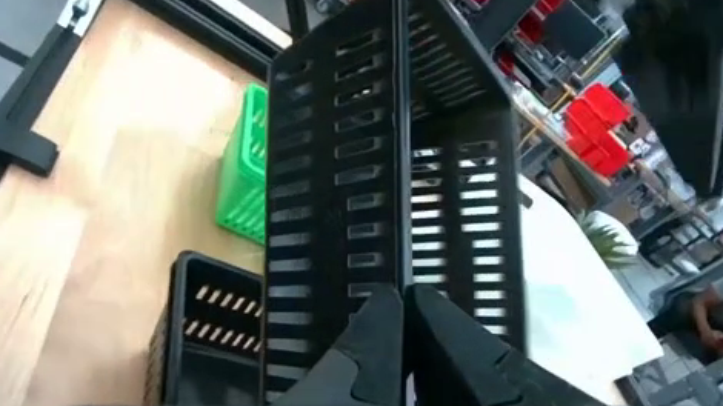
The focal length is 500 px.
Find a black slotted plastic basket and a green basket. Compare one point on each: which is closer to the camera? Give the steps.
Black slotted plastic basket: pixel (393, 173), depth ~ 12.0 cm
Green basket: pixel (239, 214), depth ~ 33.6 cm
Compare the depths: 12.0 < 33.6
Answer: black slotted plastic basket
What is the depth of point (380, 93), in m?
0.128
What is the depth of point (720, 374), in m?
2.242
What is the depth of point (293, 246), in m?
0.137
